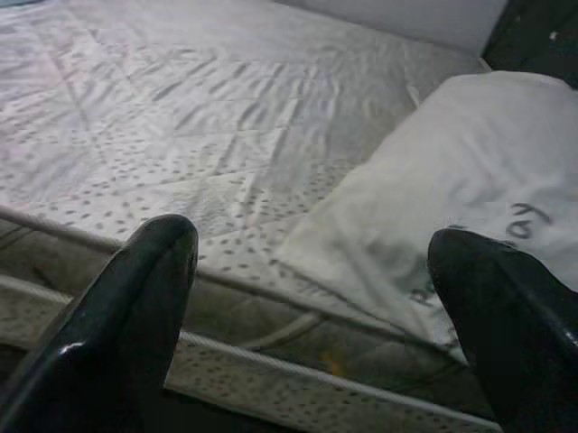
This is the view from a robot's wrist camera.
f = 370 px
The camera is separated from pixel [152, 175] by 448 mm.
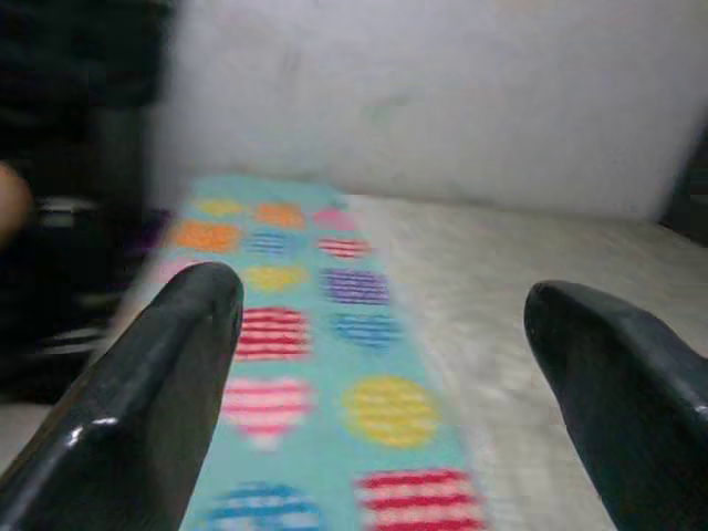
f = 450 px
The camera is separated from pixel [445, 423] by 618 mm.
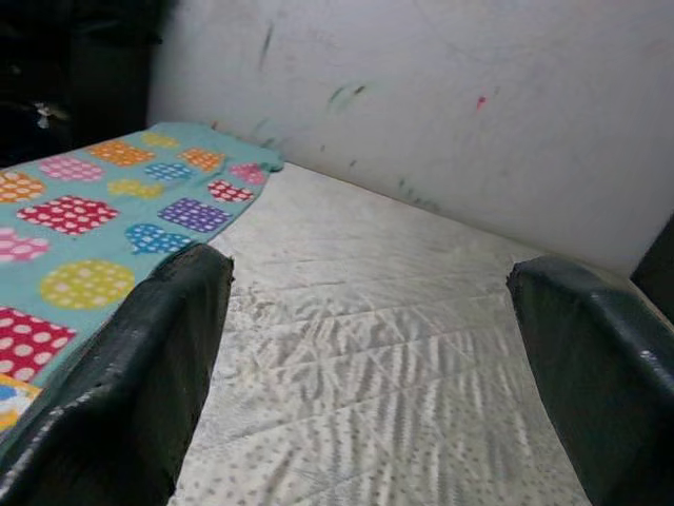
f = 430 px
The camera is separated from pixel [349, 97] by 1432 mm.
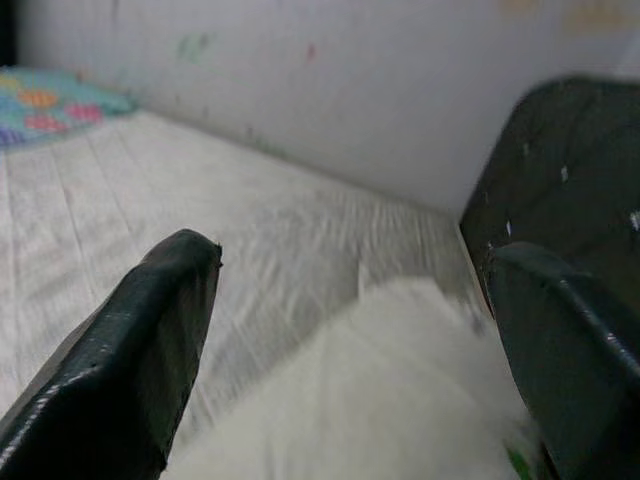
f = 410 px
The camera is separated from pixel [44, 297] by 611 mm.
